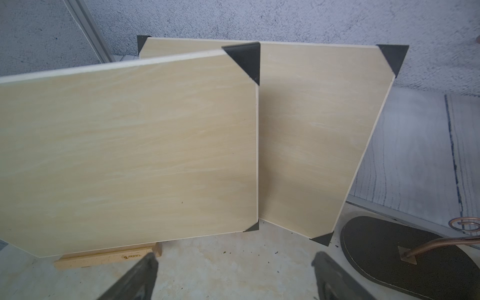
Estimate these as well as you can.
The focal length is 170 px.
- Figure out the three-component gripper-frame offset to the black corner cap at column 244, row 53.
A) 4mm to the right, then 98mm up, then 91mm forward B) 4mm to the right, then 98mm down, then 91mm forward
- A
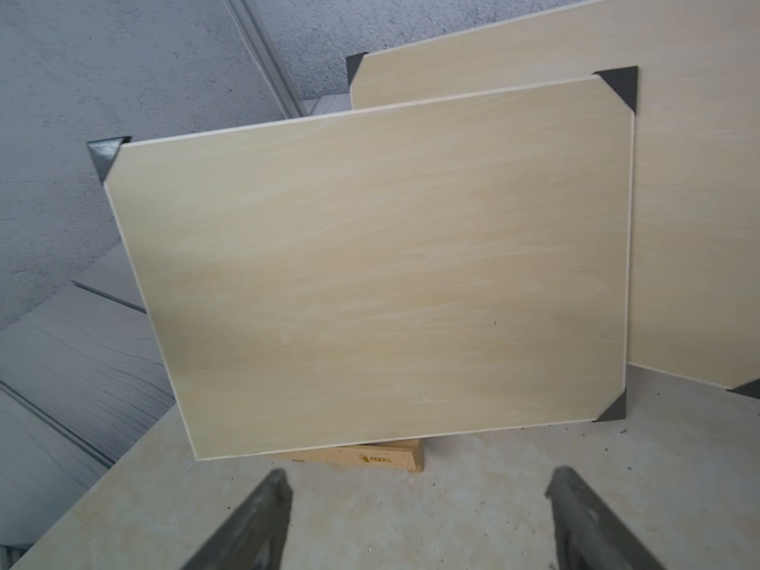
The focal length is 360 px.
- Figure out the three-component gripper-frame offset to the black corner cap at column 104, row 149.
A) 260mm to the right, then 40mm up, then 233mm forward B) 260mm to the left, then 40mm down, then 233mm forward C) 260mm to the right, then 40mm down, then 233mm forward D) 260mm to the left, then 40mm up, then 233mm forward
- D
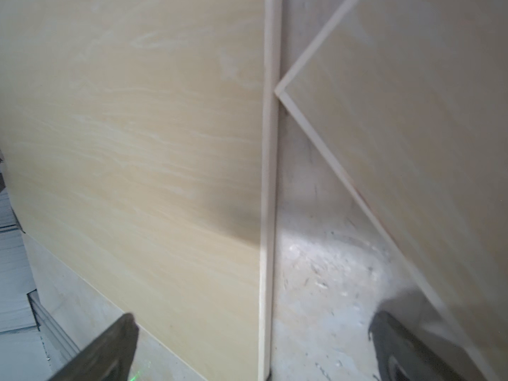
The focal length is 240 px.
- Figure out the three-component gripper-frame offset to the board at column 441, row 90.
A) 52mm to the left, then 79mm up, then 9mm forward B) 52mm to the right, then 79mm down, then 9mm forward C) 52mm to the left, then 79mm down, then 9mm forward D) 52mm to the right, then 79mm up, then 9mm forward
- D
